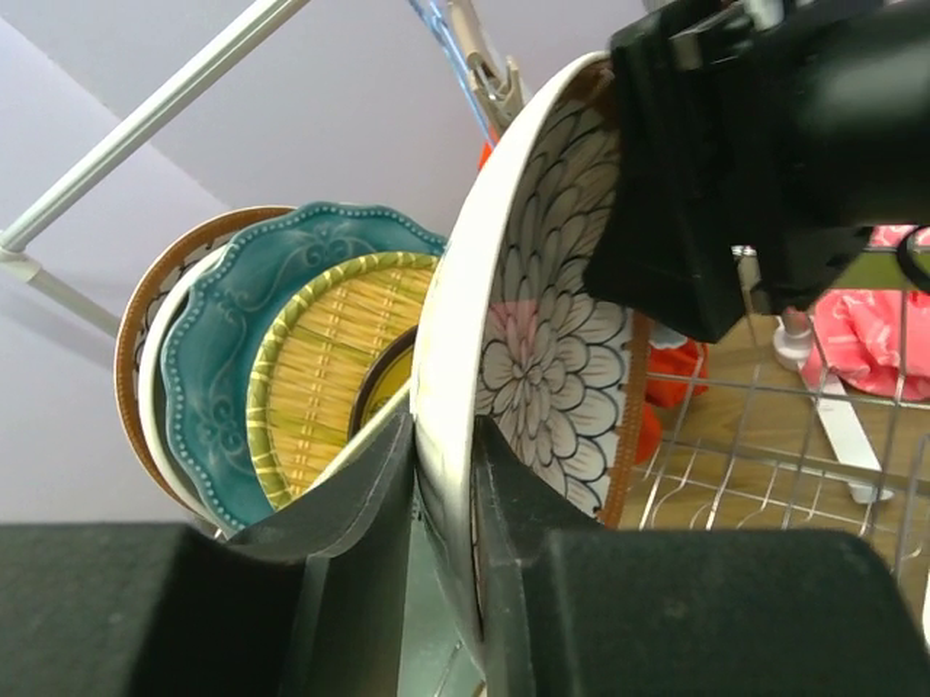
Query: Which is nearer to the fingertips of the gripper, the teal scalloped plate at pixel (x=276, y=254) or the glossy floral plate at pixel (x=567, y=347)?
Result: the glossy floral plate
